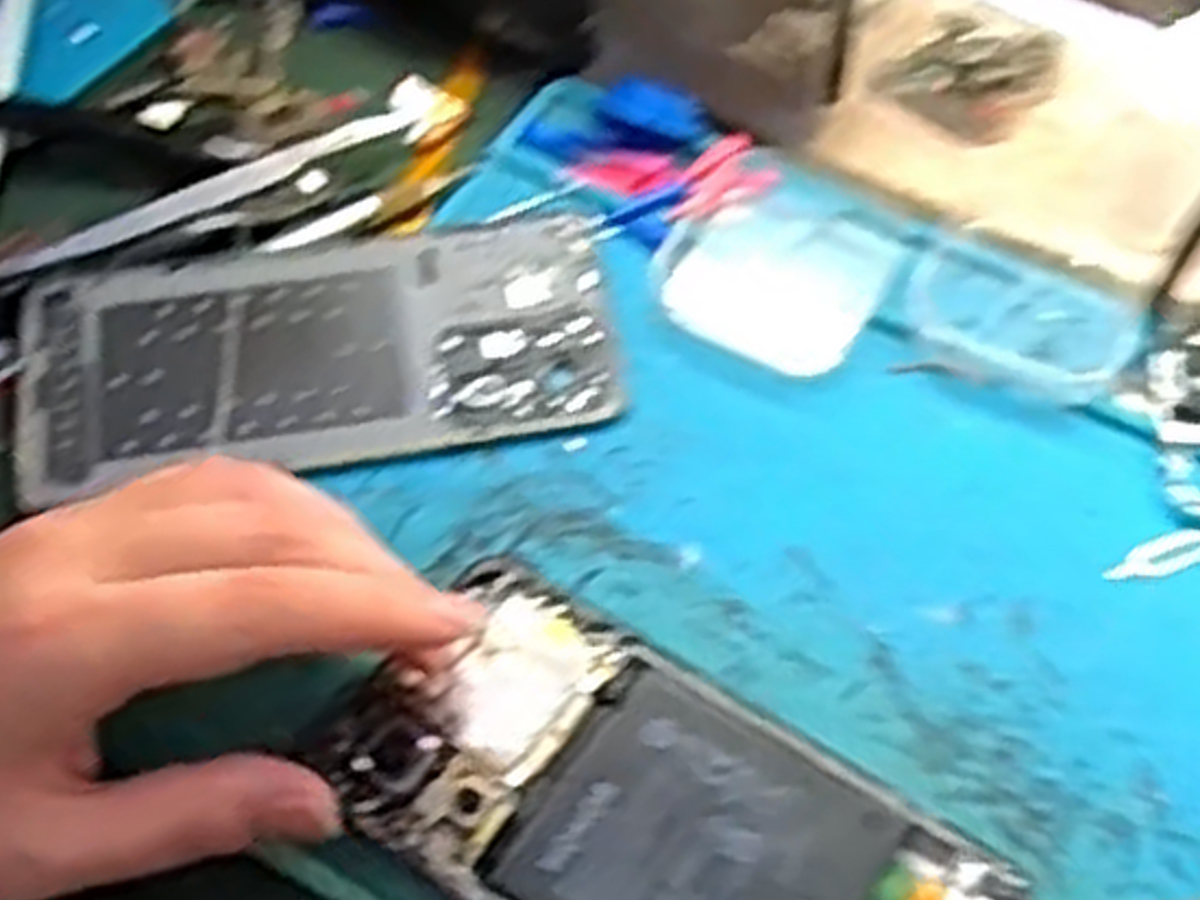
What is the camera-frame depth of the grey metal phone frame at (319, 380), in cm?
45.0
